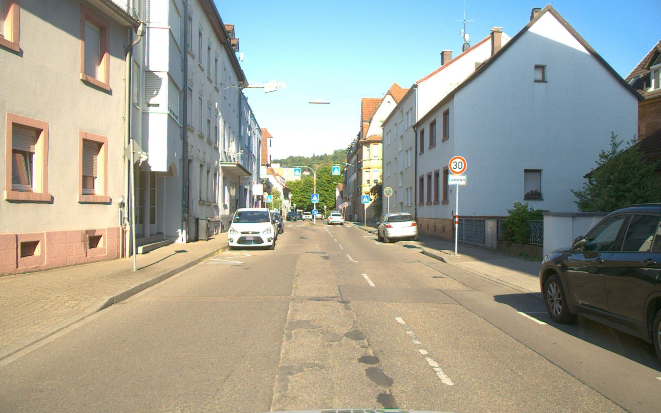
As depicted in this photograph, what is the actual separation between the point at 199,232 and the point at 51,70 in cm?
1391

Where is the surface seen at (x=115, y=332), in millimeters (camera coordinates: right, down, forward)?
(-2746, 1531, 6911)

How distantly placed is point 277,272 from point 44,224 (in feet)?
17.8

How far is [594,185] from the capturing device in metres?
18.4

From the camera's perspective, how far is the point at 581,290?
23.9 ft

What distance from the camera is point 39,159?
1274 centimetres

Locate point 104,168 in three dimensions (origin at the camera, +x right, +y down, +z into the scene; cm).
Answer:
(-639, -92, 1532)

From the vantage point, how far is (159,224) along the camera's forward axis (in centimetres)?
2299

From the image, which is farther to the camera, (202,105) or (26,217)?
(202,105)

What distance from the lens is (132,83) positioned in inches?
668

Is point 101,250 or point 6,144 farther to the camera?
point 101,250

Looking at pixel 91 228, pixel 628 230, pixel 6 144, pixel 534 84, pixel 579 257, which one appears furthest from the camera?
pixel 534 84

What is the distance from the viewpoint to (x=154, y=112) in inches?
741

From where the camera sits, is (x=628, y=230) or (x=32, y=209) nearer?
(x=628, y=230)

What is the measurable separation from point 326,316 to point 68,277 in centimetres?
623

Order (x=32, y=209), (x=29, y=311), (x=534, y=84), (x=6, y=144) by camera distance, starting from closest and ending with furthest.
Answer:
1. (x=29, y=311)
2. (x=6, y=144)
3. (x=32, y=209)
4. (x=534, y=84)

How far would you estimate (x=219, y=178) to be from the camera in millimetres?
33909

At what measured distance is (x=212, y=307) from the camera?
8611mm

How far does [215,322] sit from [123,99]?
1093cm

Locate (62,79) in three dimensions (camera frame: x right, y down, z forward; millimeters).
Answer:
(-6575, -2834, 13342)

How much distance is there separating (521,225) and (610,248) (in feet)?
38.9

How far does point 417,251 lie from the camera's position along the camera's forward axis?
2244 cm

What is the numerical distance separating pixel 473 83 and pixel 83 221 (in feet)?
65.1
